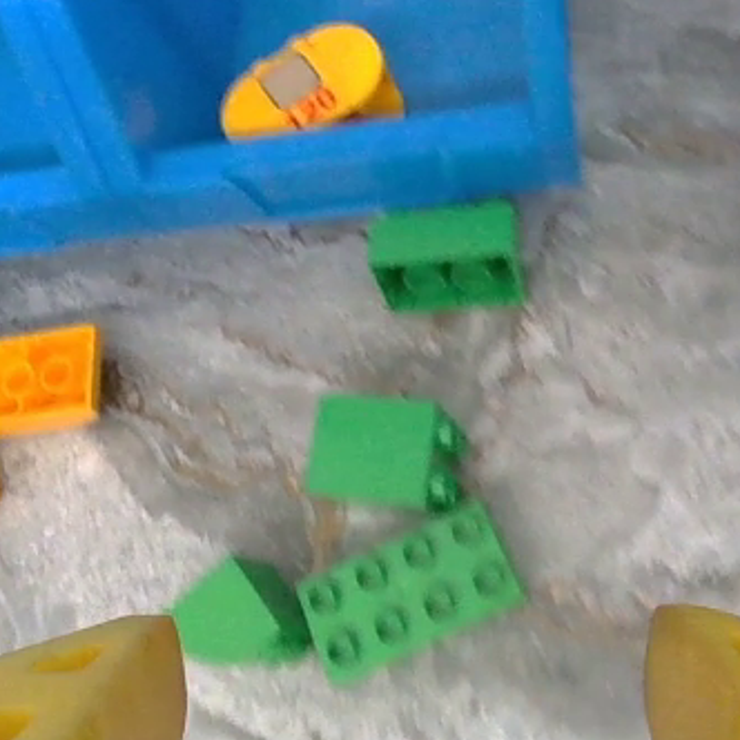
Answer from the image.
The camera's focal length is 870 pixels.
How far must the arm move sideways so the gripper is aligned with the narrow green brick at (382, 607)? Seen from the wrist camera, the narrow green brick at (382, 607) is offset from the fingertips by 0.8cm to the left.
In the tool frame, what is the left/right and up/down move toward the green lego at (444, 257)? In the end effector's frame, pointing the fingers straight at the green lego at (444, 257) calls for a shift of 1.2cm to the right and 2.7cm down.
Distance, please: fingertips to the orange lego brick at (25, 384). From the end effector fingertips to the orange lego brick at (25, 384) it is 26.2cm.
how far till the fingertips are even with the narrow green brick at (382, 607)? Looking down the gripper's axis, the fingertips are behind the narrow green brick at (382, 607) by 12.9cm.
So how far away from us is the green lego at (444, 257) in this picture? The green lego at (444, 257) has a depth from the camera of 27.6cm.
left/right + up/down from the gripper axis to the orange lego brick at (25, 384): In the gripper's own frame, pointing the fingers straight at the orange lego brick at (25, 384) calls for a shift of 13.9cm to the left and 8.2cm down.
